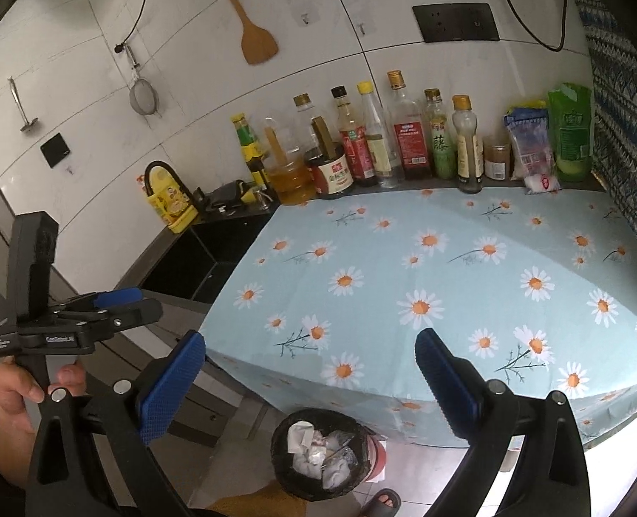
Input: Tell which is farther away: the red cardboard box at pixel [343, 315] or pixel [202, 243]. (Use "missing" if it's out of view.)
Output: missing
Input: bin visible? Yes or no?
Output: Yes.
